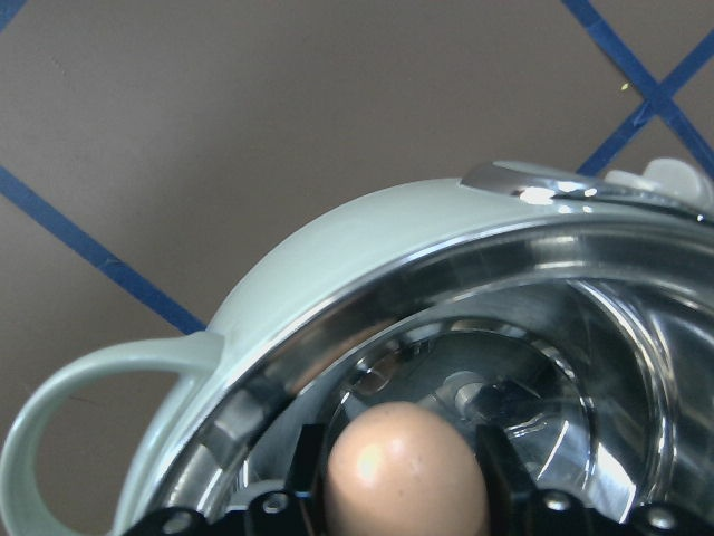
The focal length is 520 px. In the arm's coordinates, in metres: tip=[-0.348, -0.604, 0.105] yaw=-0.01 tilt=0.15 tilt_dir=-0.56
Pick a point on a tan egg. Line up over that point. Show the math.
Tan egg: pixel (403, 477)
Spot straight below the gripper: (399, 455)
Error right in the image ≈ -0.005 m
Error up in the image ≈ 0.012 m (measured parallel to the ground, though from here the point appears below the landing spot)
Image right, in the arm's axes = (cos(yaw), sin(yaw)) = (cos(-0.01), sin(-0.01)) = (1.000, -0.010)
Image up, in the arm's axes = (-sin(yaw), cos(yaw)) = (0.010, 1.000)
Move = error right · image right + error up · image up = -0.005 · (1.000, -0.010) + 0.012 · (0.010, 1.000) = (-0.005, 0.012) m
Target = tip + move = (-0.348, -0.604) + (-0.005, 0.012) = (-0.353, -0.592) m
Length of the move = √((-0.005)² + 0.012²) = 0.013 m
Lined up already (within 0.02 m)? 0.013 < 0.02, so yes
